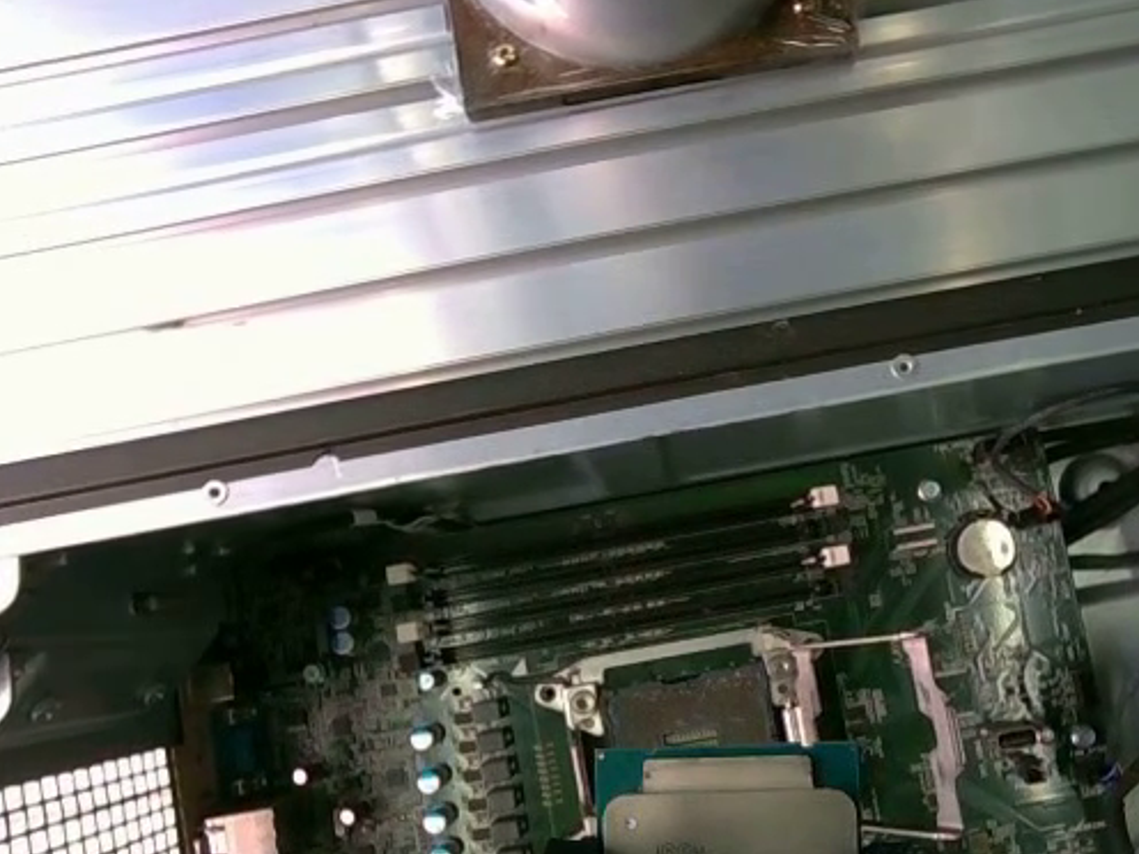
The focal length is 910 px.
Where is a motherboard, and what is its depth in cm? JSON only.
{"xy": [437, 669], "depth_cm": 32.0}
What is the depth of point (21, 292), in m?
0.344
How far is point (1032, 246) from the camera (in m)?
0.330
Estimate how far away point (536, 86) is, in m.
0.337
